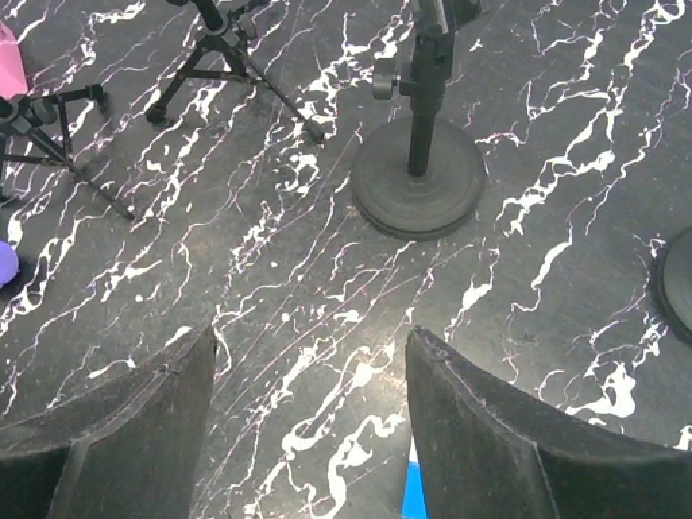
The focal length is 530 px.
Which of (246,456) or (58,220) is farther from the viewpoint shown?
(58,220)

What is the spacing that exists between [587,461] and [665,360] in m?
0.415

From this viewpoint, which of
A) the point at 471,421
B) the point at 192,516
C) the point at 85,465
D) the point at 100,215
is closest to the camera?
the point at 85,465

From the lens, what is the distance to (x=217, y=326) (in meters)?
0.449

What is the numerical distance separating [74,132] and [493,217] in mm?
422

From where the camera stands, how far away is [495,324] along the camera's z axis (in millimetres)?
426

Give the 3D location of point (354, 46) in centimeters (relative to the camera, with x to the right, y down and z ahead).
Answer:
(0.7, -21.1, 52.7)

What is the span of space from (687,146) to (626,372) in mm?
202

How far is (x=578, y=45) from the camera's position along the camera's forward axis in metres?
0.500

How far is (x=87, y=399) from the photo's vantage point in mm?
89

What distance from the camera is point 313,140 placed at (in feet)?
1.632

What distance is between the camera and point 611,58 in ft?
1.614

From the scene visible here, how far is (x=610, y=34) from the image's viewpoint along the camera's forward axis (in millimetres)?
501

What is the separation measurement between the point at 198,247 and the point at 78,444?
421mm

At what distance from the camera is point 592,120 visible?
0.474 meters

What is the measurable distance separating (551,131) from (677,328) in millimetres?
190

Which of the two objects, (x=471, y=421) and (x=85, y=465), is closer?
(x=85, y=465)

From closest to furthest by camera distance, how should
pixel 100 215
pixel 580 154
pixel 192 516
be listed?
1. pixel 192 516
2. pixel 580 154
3. pixel 100 215

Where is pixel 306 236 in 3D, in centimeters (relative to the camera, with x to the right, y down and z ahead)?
(-3.5, -2.0, 46.7)

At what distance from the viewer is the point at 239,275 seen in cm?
46.1

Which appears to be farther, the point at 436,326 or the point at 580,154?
the point at 580,154

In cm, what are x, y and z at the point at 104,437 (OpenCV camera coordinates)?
(-3.4, 2.5, 7.1)

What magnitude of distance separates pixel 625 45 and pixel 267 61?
33.5 centimetres
